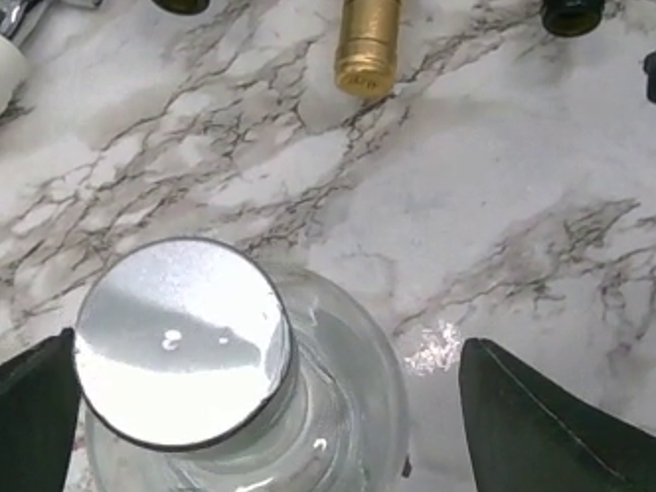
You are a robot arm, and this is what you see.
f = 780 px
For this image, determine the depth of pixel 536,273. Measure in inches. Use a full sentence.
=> In camera coordinates, pixel 536,273 has a depth of 14.5 inches.
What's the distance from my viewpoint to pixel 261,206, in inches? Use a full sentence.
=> Pixel 261,206 appears at a camera distance of 14.9 inches.
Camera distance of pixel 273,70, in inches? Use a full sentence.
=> The camera is separated from pixel 273,70 by 15.9 inches.
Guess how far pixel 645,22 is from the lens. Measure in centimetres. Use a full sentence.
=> Pixel 645,22 appears at a camera distance of 41.4 centimetres.
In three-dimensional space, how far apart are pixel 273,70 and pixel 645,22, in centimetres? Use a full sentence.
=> A string stretched from pixel 273,70 to pixel 645,22 would measure 19.8 centimetres.
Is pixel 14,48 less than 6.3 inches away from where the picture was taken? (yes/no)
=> No
